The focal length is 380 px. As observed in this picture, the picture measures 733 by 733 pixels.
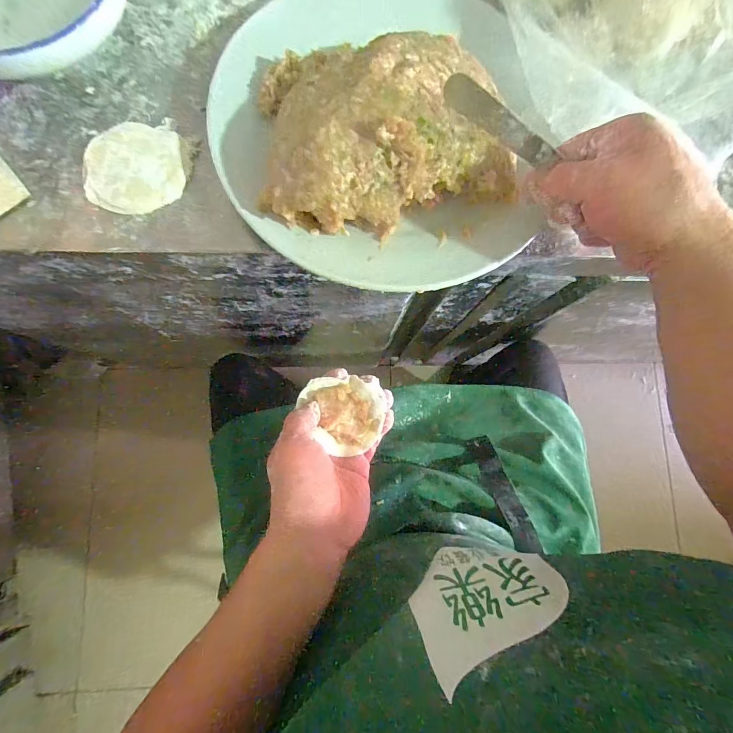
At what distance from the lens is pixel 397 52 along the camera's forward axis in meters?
0.28

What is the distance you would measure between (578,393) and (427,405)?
801 millimetres

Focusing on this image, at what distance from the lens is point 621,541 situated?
1086 millimetres

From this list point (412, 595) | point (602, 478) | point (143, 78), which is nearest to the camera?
point (412, 595)

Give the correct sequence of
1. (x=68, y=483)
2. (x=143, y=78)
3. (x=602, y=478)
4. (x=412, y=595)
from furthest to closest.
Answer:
(x=602, y=478) > (x=68, y=483) > (x=143, y=78) > (x=412, y=595)

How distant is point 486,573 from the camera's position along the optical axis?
0.29 meters

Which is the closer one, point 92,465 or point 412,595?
point 412,595

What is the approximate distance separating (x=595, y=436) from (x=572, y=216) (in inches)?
41.39

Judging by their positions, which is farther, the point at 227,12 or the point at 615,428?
the point at 615,428

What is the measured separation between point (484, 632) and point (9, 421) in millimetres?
1088

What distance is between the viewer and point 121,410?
3.625ft

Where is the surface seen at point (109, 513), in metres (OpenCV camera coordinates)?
(-0.722, 0.411, 1.072)

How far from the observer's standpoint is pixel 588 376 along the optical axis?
111.5 centimetres

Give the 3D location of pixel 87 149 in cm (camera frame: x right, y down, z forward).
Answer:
(-22.9, -17.8, 31.3)

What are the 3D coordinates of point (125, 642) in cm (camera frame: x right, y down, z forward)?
(-64.8, 74.5, 103.0)

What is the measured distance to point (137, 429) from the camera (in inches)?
45.10

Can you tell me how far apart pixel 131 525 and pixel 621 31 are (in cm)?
141.1

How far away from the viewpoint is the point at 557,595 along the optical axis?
11.14 inches

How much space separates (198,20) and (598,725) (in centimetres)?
59.0

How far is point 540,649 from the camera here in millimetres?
242

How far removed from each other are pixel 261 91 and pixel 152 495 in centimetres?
120.2

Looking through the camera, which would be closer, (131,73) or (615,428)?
(131,73)

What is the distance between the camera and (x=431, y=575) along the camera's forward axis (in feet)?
0.92
